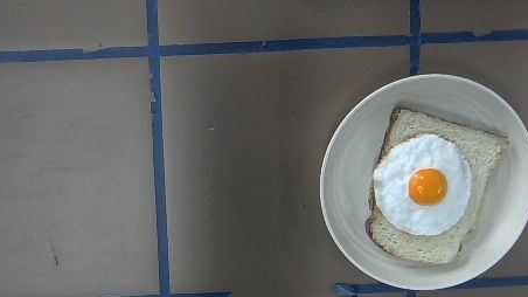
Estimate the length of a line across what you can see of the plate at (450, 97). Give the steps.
Physical size ~ 20.0 cm
Edges: (428, 75), (428, 289)
Size in pixels = 289 - 75 = 214 px
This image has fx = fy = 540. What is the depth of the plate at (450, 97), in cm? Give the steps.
Distance = focal length * physical size / size in pixels = 540 * 20.0 / 214 = 50.5 cm
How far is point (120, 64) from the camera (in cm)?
49.9
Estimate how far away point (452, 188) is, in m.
0.490
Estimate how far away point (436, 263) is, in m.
0.505
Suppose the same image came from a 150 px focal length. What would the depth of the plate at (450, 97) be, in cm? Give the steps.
Distance = focal length * physical size / size in pixels = 150 * 20.0 / 214 = 14.0 cm
